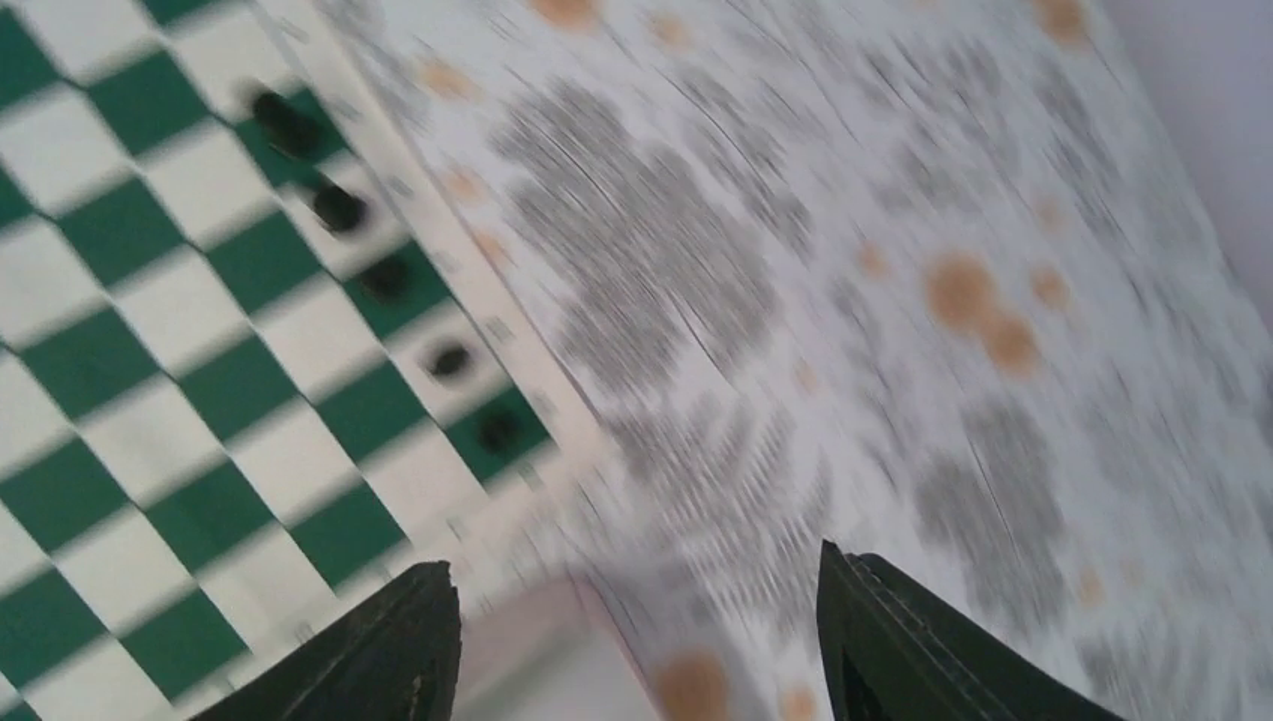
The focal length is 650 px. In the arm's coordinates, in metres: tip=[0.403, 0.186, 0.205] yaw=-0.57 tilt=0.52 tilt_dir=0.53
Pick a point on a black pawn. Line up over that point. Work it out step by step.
Black pawn: at (293, 131)
Going straight down, the gripper lands at: (547, 450)
Gap right in the picture ≈ -0.102 m
Gap up in the picture ≈ 0.131 m
Picture right, in the arm's axes = (cos(yaw), sin(yaw)) = (cos(-0.57), sin(-0.57)) = (0.842, -0.540)
Picture up, in the arm's axes = (-sin(yaw), cos(yaw)) = (0.540, 0.842)
Move = gap right × picture right + gap up × picture up = -0.102 × (0.842, -0.540) + 0.131 × (0.540, 0.842) = (-0.015, 0.165) m
New position = tip + move = (0.403, 0.186) + (-0.015, 0.165) = (0.388, 0.351) m
Length of the move = √((-0.015)² + 0.165²) = 0.166 m
Lined up to begin with (within 0.02 m)? 0.166 ≥ 0.02, so no
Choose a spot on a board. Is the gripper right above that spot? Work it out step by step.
Board: at (249, 458)
Going straight down, the gripper lands at: (547, 450)
Gap right in the picture ≈ -0.121 m
Gap up in the picture ≈ 0.000 m
Picture right, in the arm's axes = (cos(yaw), sin(yaw)) = (cos(-0.57), sin(-0.57)) = (0.842, -0.540)
Picture up, in the arm's axes = (-sin(yaw), cos(yaw)) = (0.540, 0.842)
Move = gap right × picture right + gap up × picture up = -0.121 × (0.842, -0.540) + 0.000 × (0.540, 0.842) = (-0.102, 0.065) m
New position = tip + move = (0.403, 0.186) + (-0.102, 0.065) = (0.301, 0.251) m
Length of the move = √((-0.102)² + 0.065²) = 0.121 m
Lined up (within 0.02 m)? 0.121 ≥ 0.02, so no
